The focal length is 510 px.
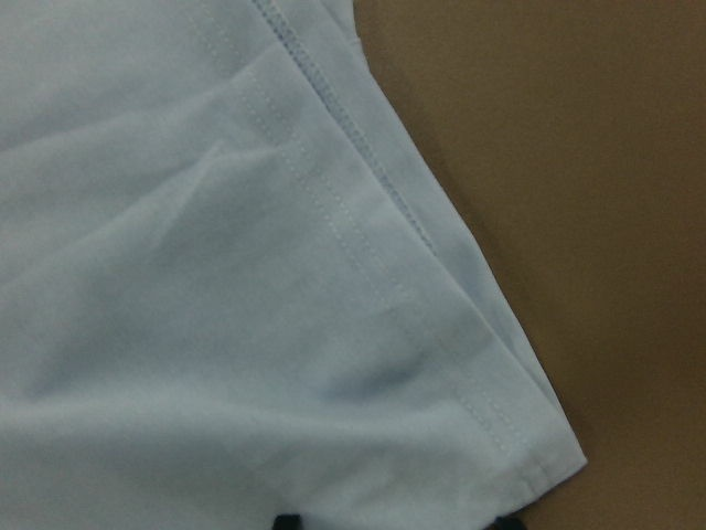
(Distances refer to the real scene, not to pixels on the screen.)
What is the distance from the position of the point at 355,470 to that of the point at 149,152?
0.12 metres

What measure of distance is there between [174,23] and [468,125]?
0.324 feet

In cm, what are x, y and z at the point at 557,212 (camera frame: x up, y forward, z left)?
(1.6, 15.9, -6.3)

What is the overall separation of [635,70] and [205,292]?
153mm

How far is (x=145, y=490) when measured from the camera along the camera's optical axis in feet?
0.49

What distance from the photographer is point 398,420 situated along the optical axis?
0.15 meters

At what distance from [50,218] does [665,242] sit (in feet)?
0.62

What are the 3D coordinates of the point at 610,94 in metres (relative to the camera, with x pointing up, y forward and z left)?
(0.054, 0.162, -0.082)

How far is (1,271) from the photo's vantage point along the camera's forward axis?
154mm

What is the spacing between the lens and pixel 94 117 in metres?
0.16

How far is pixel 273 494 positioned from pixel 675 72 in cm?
18.2

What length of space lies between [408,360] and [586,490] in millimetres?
65

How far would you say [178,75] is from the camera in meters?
0.16

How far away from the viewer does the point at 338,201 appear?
15.8 centimetres

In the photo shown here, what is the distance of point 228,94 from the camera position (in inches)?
6.33

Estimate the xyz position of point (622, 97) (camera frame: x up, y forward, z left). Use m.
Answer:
(0.053, 0.162, -0.085)

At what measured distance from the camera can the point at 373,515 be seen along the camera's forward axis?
149 mm

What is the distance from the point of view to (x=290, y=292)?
6.12 inches
